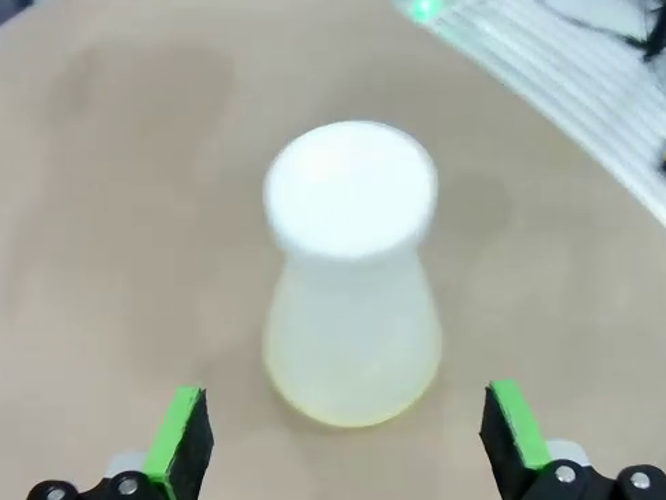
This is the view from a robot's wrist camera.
Query: What distance is point (330, 221) from the camera at? A rough figure will do. Reply in plain English.
Result: Along the camera's viewing axis, point (330, 221) is 14 cm out.
Query: As seen in the photo, which lies farther from the camera: point (290, 451) or point (65, 0)? Reply in plain English.
Result: For point (290, 451) versus point (65, 0), the deeper object is point (65, 0).
Query: please estimate depth for point (140, 110)
A rough figure will do. Reply in plain English.
Result: The distance from the camera to point (140, 110) is 41 cm.
Query: Work out how far point (640, 117) is from the camera's viewpoint. A rough figure will do. Reply in plain English.
Result: The depth at point (640, 117) is 56 cm.
Query: How far off is point (188, 94) from whoever took this picture? A rough figure will do. Reply in plain English.
Result: In this image, the depth of point (188, 94) is roughly 41 cm.
Query: Work out how far point (223, 80) is from the camera's viewpoint. A rough figure will do. Reply in plain English.
Result: The range from the camera to point (223, 80) is 42 cm.
